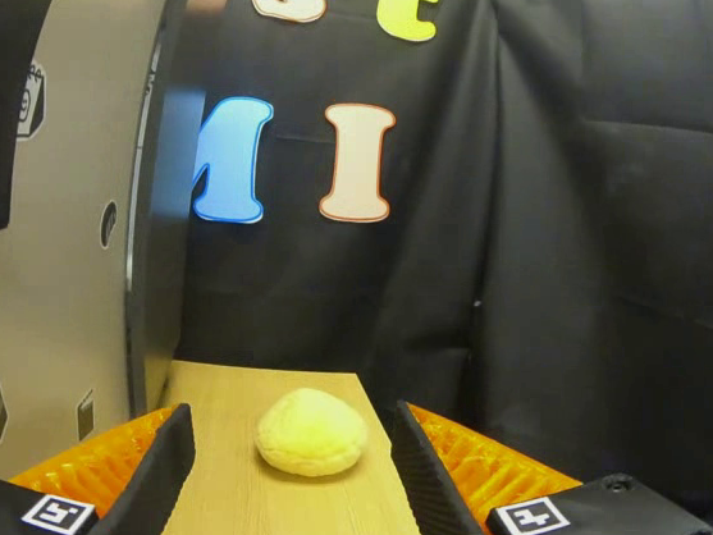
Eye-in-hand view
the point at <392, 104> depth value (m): 0.893
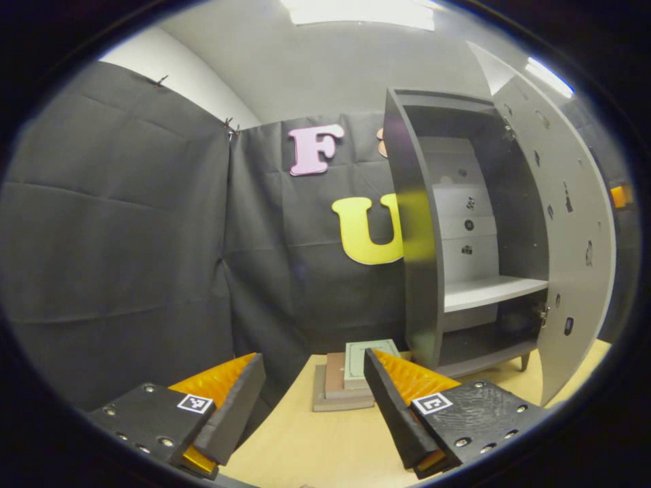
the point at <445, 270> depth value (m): 0.679
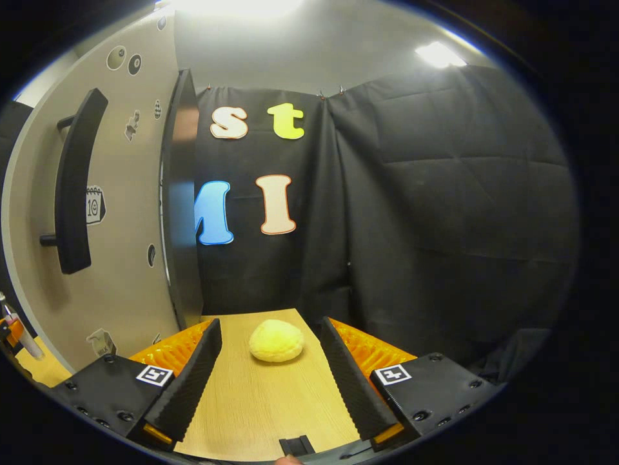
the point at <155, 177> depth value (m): 0.277
